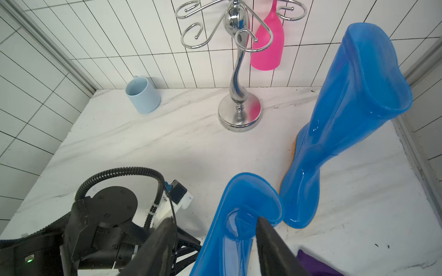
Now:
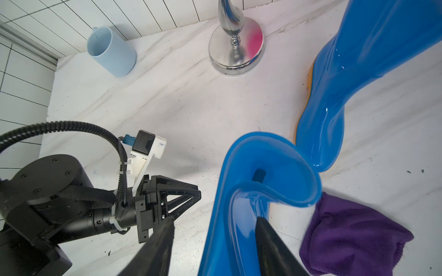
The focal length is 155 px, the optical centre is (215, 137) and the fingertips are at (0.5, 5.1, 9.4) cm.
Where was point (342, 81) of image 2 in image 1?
[312, 153]
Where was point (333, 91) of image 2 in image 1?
[307, 160]
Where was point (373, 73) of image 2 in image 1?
[330, 151]
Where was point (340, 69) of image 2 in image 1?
[312, 144]
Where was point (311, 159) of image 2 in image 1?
[290, 214]
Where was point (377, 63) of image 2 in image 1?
[331, 145]
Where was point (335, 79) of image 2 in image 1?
[308, 150]
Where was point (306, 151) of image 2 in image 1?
[286, 205]
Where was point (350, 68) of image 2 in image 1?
[318, 144]
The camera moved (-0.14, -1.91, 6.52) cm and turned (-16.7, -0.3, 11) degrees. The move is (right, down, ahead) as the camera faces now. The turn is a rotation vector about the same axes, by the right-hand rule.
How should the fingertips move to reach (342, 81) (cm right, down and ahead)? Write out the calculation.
Same point in image 1: (312, 153)
Lens distortion: small
With the camera's turn undone = (312, 153) rotated by (16.7, 0.3, -11) degrees = (313, 88)
Parallax in x = 313 − 342 = -29 px
Pixels from centre = 313 − 215 = 98 px
Depth = (focal length × move right − pixels from centre × move ahead) / parallax = (155 × (-0.14) − 98 × 6.52) / (-29) = (-21.7 − 638.96) / (-29) = -660.66 / (-29) = 22.8 cm
Right of the camera ≈ 18.7 cm
Down from the camera ≈ -7.8 cm
From the fingertips = (right, down, depth) − fingertips = (18.7, -7.8, 22.8) − (0.5, 5.1, 9.4) = (18.2, -12.9, 13.4) cm
Would the fingertips close on that exact spot? no
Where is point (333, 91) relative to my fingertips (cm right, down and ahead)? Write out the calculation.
Same point in image 1: (307, 160)
Lens distortion: small
With the camera's turn undone = (307, 160) rotated by (16.7, 0.3, -11) degrees = (308, 96)
Parallax in x = 308 − 333 = -25 px
Pixels from centre = 308 − 215 = 93 px
Depth = (focal length × move right − pixels from centre × move ahead) / parallax = (155 × (-0.14) − 93 × 6.52) / (-25) = (-21.7 − 606.36) / (-25) = -628.06 / (-25) = 25.1 cm
Right of the camera ≈ 19.2 cm
Down from the camera ≈ -6.9 cm
From the fingertips = (right, down, depth) − fingertips = (19.2, -6.9, 25.1) − (0.5, 5.1, 9.4) = (18.7, -12.0, 15.7) cm
Would the fingertips close on that exact spot? no
